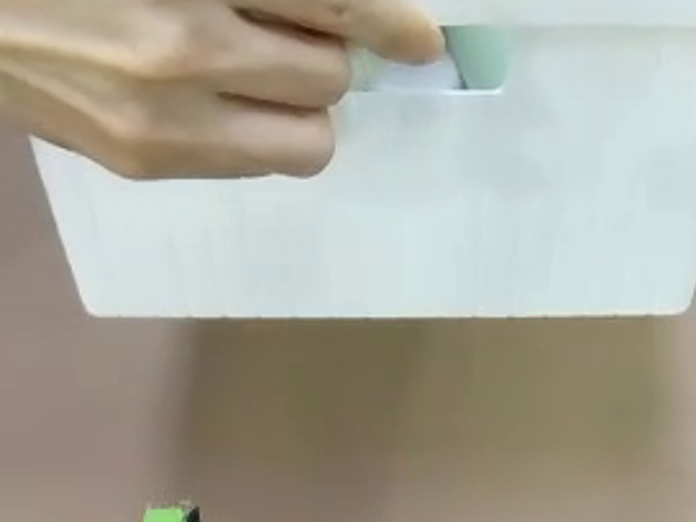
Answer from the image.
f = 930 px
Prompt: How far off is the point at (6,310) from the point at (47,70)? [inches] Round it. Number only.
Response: 16

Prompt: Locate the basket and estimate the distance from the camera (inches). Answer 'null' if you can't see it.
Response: (569,175), 13 inches

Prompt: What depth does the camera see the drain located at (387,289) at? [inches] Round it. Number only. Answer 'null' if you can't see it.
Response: null

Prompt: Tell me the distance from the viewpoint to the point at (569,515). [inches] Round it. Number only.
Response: 19

